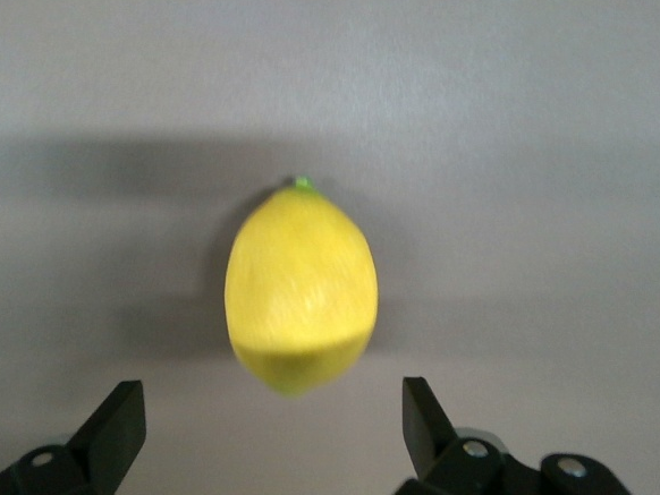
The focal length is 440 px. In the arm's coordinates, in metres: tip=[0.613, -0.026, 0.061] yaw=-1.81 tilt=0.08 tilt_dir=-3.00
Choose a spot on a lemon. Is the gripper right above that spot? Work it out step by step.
Lemon: at (298, 288)
Spot straight below the gripper: (274, 382)
Error right in the picture ≈ 0.009 m
Error up in the picture ≈ 0.037 m
Picture right, in the arm's axes = (cos(yaw), sin(yaw)) = (cos(-1.81), sin(-1.81)) = (-0.237, -0.972)
Picture up, in the arm's axes = (-sin(yaw), cos(yaw)) = (0.972, -0.237)
Move = error right × picture right + error up × picture up = 0.009 × (-0.237, -0.972) + 0.037 × (0.972, -0.237) = (0.034, -0.018) m
New position = tip + move = (0.613, -0.026) + (0.034, -0.018) = (0.647, -0.044) m
Length of the move = √(0.034² + (-0.018)²) = 0.038 m
Lined up (within 0.02 m)? 0.038 ≥ 0.02, so no
